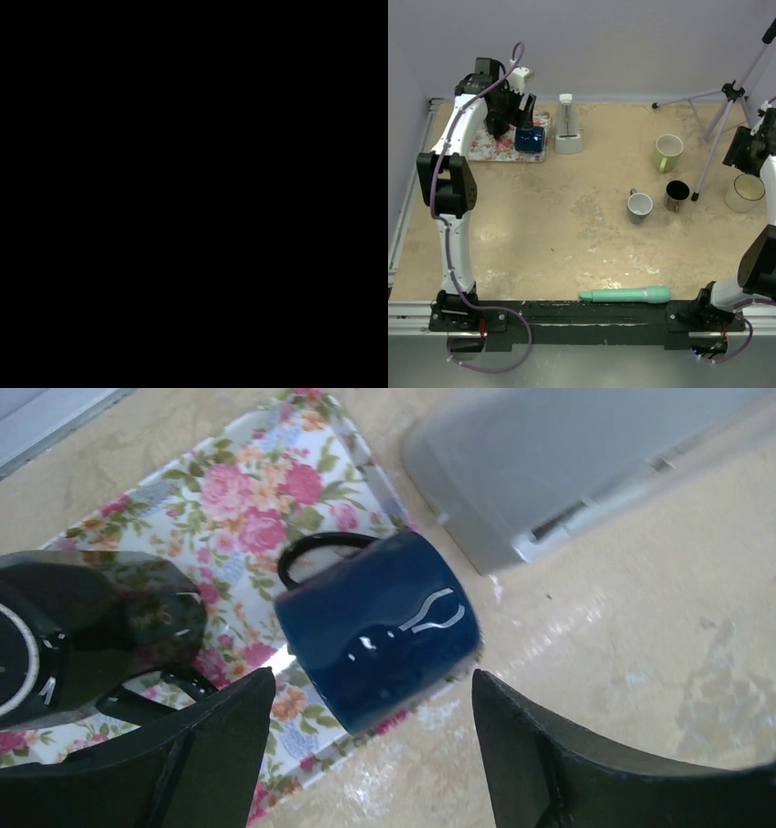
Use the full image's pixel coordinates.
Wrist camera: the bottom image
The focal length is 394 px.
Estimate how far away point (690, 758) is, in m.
0.314
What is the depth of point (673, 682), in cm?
30.4
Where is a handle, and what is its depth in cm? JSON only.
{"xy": [306, 553], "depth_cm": 25.9}
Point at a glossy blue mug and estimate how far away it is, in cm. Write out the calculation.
Location: (380, 629)
Edge pixels: (298, 660), (444, 562)
Apparent span = √((444 − 298)² + (660 − 562)²) = 176 px
Physical span ≈ 8.4 cm
Distance from the camera = focal length × physical span / apparent span = 394 × 8.4 / 176 = 18.8 cm
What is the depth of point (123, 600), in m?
0.178
